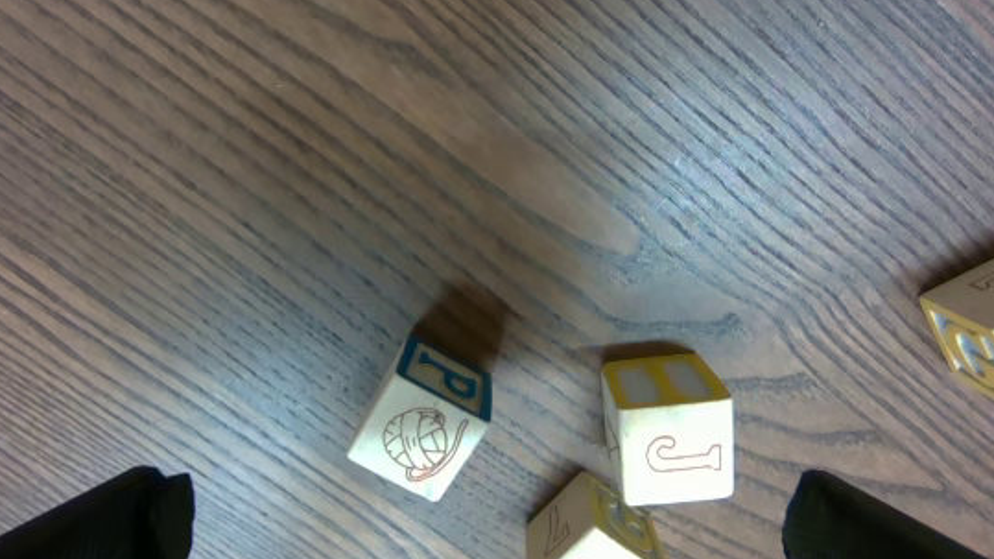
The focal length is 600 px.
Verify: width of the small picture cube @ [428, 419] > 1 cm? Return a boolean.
true
